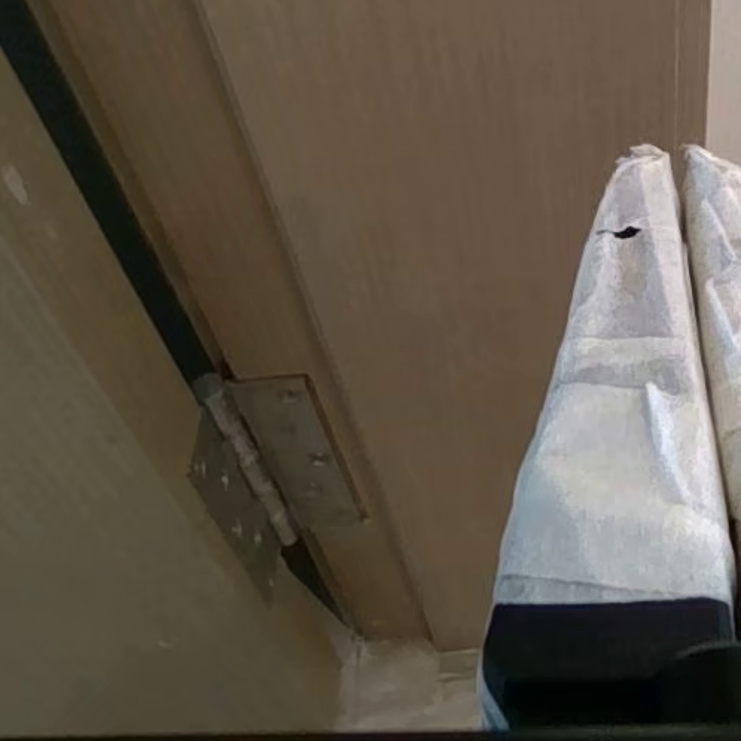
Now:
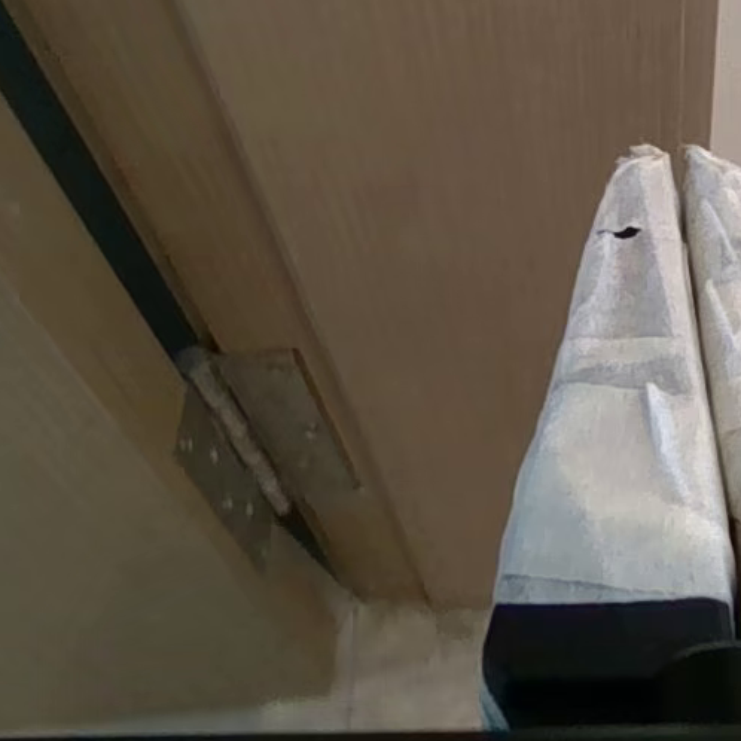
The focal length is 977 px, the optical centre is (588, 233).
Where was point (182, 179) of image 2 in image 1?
[204, 207]
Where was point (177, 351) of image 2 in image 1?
[194, 378]
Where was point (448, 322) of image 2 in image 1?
[454, 347]
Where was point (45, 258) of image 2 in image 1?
[75, 278]
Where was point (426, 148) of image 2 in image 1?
[435, 175]
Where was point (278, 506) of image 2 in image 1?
[285, 537]
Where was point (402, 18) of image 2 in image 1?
[415, 52]
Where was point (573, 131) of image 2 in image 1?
[574, 160]
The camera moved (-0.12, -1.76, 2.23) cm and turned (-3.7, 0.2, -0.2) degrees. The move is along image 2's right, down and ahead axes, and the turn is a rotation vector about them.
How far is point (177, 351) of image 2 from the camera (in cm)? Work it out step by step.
Same point in image 1: (194, 378)
Lens distortion: small
With the camera's turn undone = (194, 378) rotated by (3.7, -0.2, 0.2) degrees = (193, 313)
Disparity in y = 313 - 351 = -38 px
Pixels from centre = 313 - 233 = 80 px
Depth = (focal length · move down - pixels from centre · move ahead) / disparity = (977 · (-1.76) - 80 · 2.23) / (-38) = (-1719.52 - 178.4) / (-38) = -1897.92 / (-38) = 49.9 cm
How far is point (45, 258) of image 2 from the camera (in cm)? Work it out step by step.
Same point in image 1: (75, 278)
Lens distortion: small
With the camera's turn undone = (75, 278) rotated by (3.7, -0.2, 0.2) degrees = (71, 213)
Disparity in y = 213 - 258 = -45 px
Pixels from centre = 213 - 233 = -20 px
Depth = (focal length · move down - pixels from centre · move ahead) / disparity = (977 · (-1.76) - (-20) · 2.23) / (-45) = (-1719.52 - (-44.6)) / (-45) = -1674.92 / (-45) = 37.2 cm
